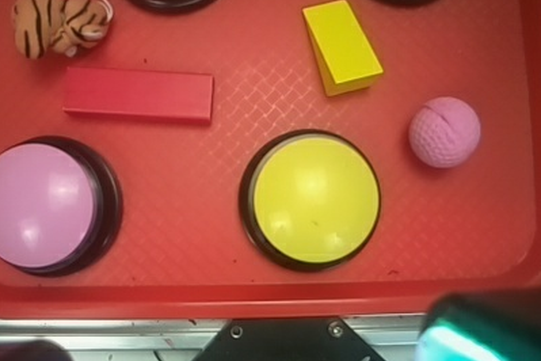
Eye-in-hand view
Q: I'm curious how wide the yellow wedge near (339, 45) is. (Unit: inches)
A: Approx. 1.3in.
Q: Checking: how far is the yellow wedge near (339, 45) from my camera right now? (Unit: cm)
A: Approx. 27.5cm.
